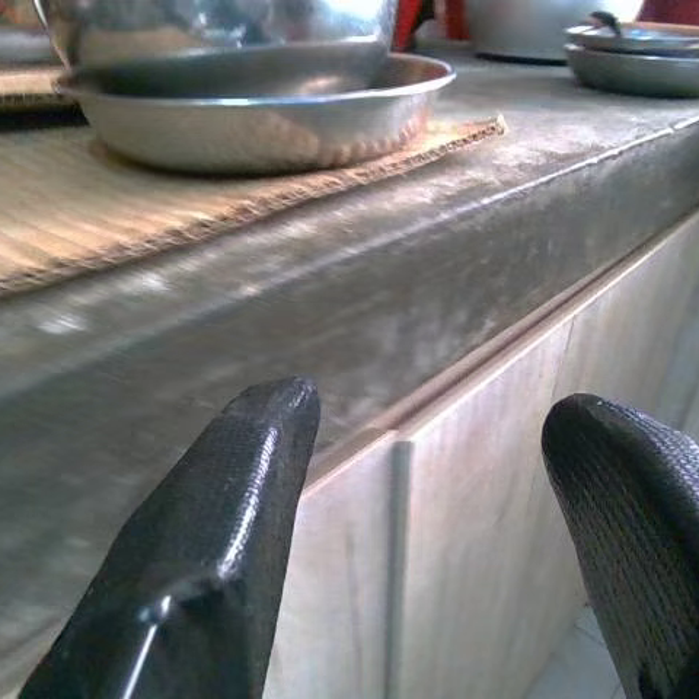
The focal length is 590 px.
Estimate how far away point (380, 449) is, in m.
0.249
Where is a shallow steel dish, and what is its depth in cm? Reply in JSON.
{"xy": [631, 73], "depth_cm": 47.0}
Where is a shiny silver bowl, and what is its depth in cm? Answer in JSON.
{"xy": [268, 134], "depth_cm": 20.3}
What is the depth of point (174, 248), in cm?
17.4
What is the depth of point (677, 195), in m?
0.435
